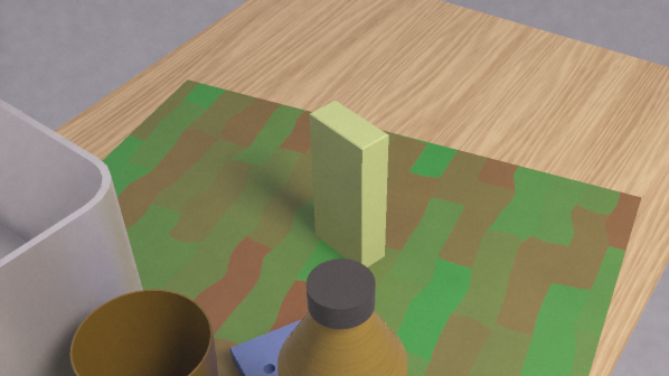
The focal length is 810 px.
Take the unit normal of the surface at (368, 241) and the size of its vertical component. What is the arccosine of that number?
90 deg
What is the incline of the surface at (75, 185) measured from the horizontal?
90 deg
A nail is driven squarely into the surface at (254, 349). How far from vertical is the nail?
0 deg
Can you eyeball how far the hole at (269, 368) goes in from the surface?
7 mm
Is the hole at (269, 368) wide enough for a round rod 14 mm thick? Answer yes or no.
No
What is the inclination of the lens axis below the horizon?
40 deg
